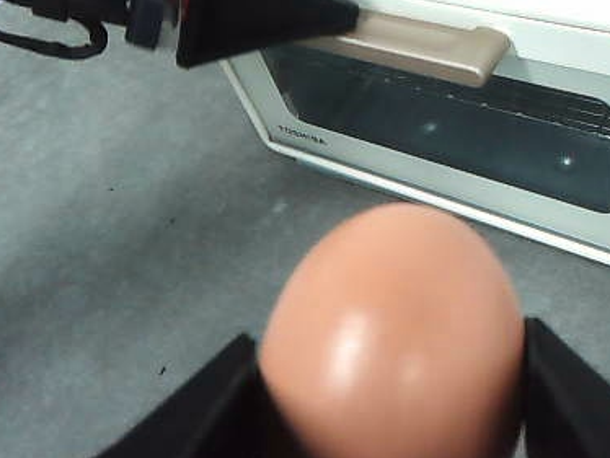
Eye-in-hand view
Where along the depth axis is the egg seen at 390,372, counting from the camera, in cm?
about 9.9 centimetres

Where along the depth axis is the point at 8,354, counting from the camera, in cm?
about 54.2 centimetres

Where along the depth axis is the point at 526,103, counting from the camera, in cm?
about 35.6 centimetres

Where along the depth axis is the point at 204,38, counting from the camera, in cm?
about 33.7 centimetres

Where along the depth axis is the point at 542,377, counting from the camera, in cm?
about 9.9 centimetres

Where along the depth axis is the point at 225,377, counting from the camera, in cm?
about 10.5 centimetres

